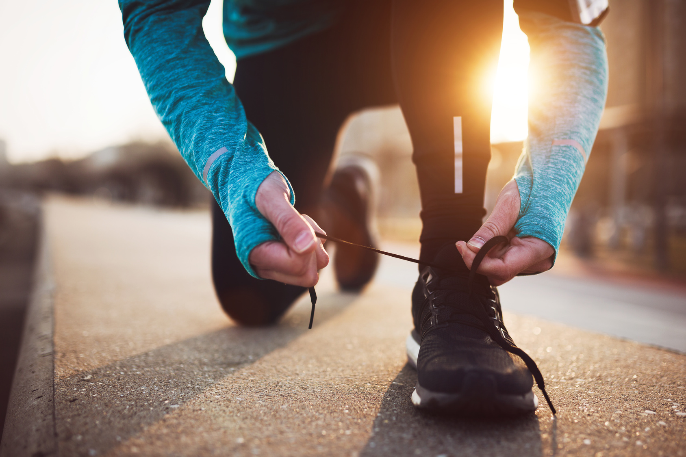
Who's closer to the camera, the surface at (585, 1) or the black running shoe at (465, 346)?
It looks like the black running shoe at (465, 346) is nearer.
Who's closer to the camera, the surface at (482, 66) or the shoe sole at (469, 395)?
It looks like the shoe sole at (469, 395) is nearer.
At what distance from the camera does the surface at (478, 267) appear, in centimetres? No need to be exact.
It's 47 cm away.
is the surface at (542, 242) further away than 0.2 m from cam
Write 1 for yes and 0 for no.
1
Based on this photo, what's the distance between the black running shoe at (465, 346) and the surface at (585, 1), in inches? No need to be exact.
Looks like 16 in.
